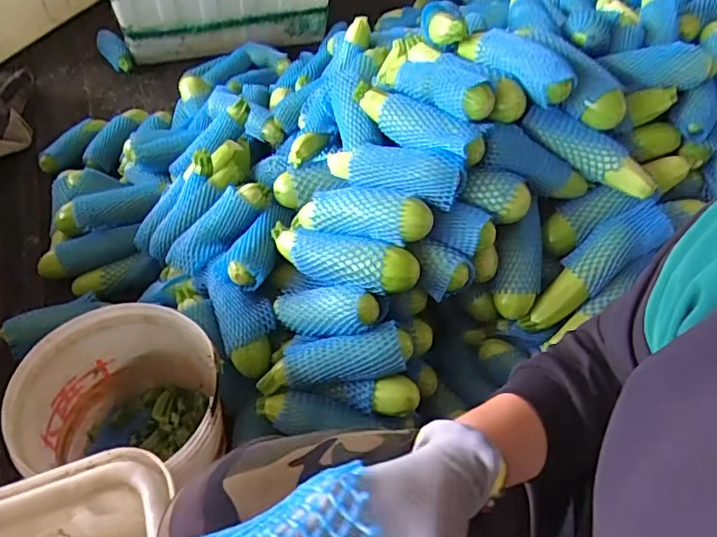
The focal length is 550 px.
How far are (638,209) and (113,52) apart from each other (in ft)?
5.005

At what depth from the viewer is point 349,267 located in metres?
0.758

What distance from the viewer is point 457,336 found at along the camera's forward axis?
2.896 ft

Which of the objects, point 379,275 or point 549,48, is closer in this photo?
point 379,275

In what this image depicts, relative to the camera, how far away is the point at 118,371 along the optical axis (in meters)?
0.845

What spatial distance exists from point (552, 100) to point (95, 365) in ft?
2.566

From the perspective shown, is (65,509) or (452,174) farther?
(452,174)

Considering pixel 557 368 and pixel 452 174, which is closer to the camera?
pixel 557 368

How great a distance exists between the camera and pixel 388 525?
0.921ft

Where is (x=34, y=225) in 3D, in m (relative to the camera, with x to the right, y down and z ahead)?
(-0.687, -0.090, 1.164)

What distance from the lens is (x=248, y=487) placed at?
40.1 centimetres

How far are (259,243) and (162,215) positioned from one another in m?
0.248

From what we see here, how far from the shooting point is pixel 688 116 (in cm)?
89.0

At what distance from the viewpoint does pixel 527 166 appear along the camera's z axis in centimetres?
81.5

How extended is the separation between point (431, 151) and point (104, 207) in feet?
2.138

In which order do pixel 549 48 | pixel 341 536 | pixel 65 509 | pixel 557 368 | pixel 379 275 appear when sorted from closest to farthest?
pixel 341 536
pixel 557 368
pixel 65 509
pixel 379 275
pixel 549 48

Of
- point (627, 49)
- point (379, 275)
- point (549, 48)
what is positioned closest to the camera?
point (379, 275)

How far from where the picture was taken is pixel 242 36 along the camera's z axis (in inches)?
67.87

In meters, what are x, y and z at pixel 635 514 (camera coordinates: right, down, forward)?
(0.128, 0.114, 0.254)

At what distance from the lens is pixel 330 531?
0.273m

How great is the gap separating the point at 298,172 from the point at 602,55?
53.7cm

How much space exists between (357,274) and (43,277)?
2.210 ft

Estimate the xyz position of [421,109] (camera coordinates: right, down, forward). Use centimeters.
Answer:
(9.3, -23.5, 81.0)
